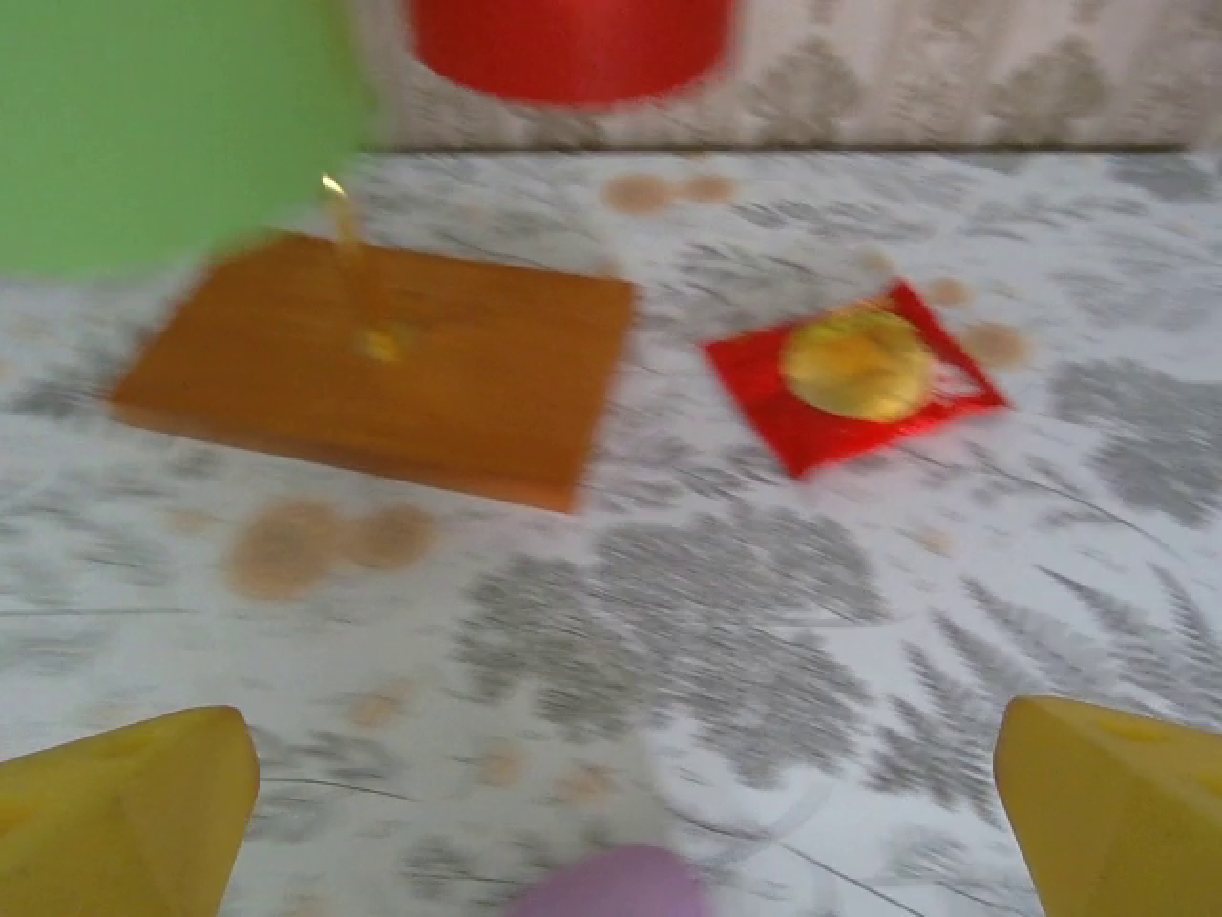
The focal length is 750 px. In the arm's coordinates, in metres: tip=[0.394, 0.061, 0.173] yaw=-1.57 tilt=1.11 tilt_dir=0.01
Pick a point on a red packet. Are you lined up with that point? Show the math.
Red packet: pixel (854, 373)
Spot straight below the gripper: (635, 900)
Gap right in the image ≈ 0.098 m
Gap up in the image ≈ 0.192 m
Image right, in the arm's axes = (cos(yaw), sin(yaw)) = (cos(-1.57), sin(-1.57)) = (0.001, -1.000)
Image up, in the arm's axes = (-sin(yaw), cos(yaw)) = (1.000, 0.001)
Move = gap right × image right + gap up × image up = 0.098 × (0.001, -1.000) + 0.192 × (1.000, 0.001) = (0.192, -0.098) m
Target = tip + move = (0.394, 0.061) + (0.192, -0.098) = (0.586, -0.037) m
Distance to move = √(0.192² + (-0.098)²) = 0.216 m
Lined up (within 0.02 m)? 0.216 ≥ 0.02, so no
